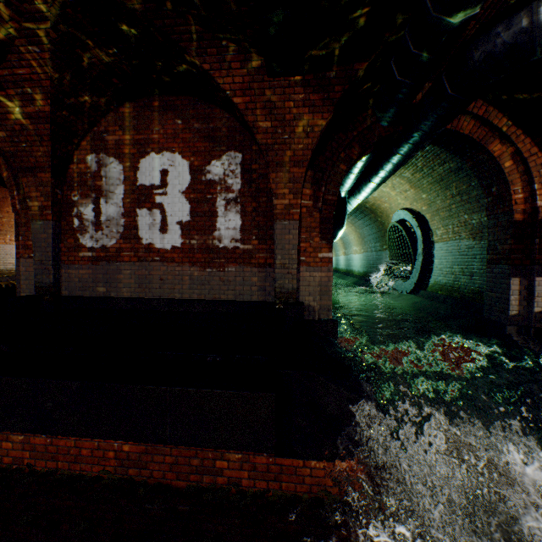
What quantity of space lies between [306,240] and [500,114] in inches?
157

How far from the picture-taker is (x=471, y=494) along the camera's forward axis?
10.3 ft

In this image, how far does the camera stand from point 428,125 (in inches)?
173

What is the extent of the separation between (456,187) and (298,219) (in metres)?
5.22

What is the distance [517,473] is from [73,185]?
333 inches

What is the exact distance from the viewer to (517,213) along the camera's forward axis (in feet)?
16.1

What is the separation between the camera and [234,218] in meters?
5.37

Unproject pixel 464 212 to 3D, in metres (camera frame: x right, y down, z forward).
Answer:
(5.25, -1.57, 7.35)

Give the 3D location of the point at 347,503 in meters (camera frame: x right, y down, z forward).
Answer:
(0.86, 2.60, 3.03)

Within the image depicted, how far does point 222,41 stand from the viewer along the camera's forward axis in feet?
12.5

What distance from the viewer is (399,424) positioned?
9.53 feet

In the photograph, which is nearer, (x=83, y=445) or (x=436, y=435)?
(x=436, y=435)

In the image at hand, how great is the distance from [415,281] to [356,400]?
8227 mm

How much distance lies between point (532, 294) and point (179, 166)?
22.9ft

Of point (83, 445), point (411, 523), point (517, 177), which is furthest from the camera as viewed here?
point (517, 177)

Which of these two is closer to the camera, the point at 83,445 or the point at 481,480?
the point at 481,480

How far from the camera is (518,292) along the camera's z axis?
4957 millimetres

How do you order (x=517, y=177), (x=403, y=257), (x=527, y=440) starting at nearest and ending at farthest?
(x=527, y=440), (x=517, y=177), (x=403, y=257)

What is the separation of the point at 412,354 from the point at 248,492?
3.58 metres

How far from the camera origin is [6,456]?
3.50m

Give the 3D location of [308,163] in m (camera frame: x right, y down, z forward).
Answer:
(0.70, -2.01, 5.05)

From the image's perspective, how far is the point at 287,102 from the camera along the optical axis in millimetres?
4391
